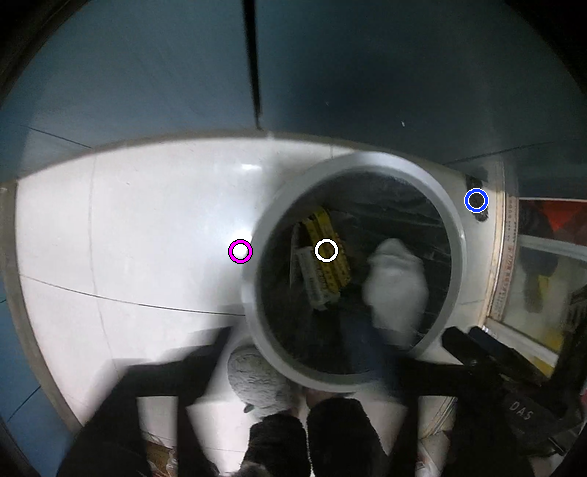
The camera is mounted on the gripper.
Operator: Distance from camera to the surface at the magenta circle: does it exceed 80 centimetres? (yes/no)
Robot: no
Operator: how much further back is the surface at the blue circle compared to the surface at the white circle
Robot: 10.2 centimetres
